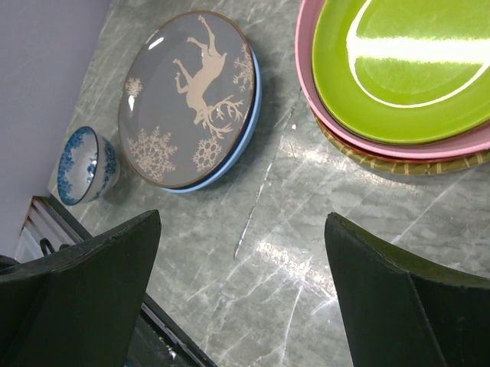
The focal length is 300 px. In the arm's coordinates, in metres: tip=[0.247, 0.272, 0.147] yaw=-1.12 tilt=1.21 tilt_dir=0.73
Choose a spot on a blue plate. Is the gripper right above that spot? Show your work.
Blue plate: pixel (232, 160)
Where the gripper would land: (341, 234)
Offset right in the picture ≈ -0.094 m
Offset up in the picture ≈ 0.076 m
Picture right, in the arm's axes = (cos(yaw), sin(yaw)) = (cos(-1.12), sin(-1.12)) = (0.436, -0.900)
Picture up, in the arm's axes = (-sin(yaw), cos(yaw)) = (0.900, 0.436)
Move = offset right * picture right + offset up * picture up = -0.094 * (0.436, -0.900) + 0.076 * (0.900, 0.436) = (0.027, 0.118) m
Target = tip + move = (0.247, 0.272) + (0.027, 0.118) = (0.274, 0.390) m
Length of the move = sqrt(0.027^2 + 0.118^2) = 0.121 m
Lined up (within 0.02 m)? 0.121 >= 0.02, so no
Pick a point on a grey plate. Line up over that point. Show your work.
Grey plate: pixel (187, 99)
Where the gripper would land: (341, 234)
Offset right in the picture ≈ -0.168 m
Offset up in the picture ≈ 0.169 m
Picture right, in the arm's axes = (cos(yaw), sin(yaw)) = (cos(-1.12), sin(-1.12)) = (0.436, -0.900)
Picture up, in the arm's axes = (-sin(yaw), cos(yaw)) = (0.900, 0.436)
Move = offset right * picture right + offset up * picture up = -0.168 * (0.436, -0.900) + 0.169 * (0.900, 0.436) = (0.079, 0.225) m
Target = tip + move = (0.247, 0.272) + (0.079, 0.225) = (0.326, 0.497) m
Length of the move = sqrt(0.079^2 + 0.225^2) = 0.238 m
Lined up before the move (within 0.02 m)? 0.238 >= 0.02, so no
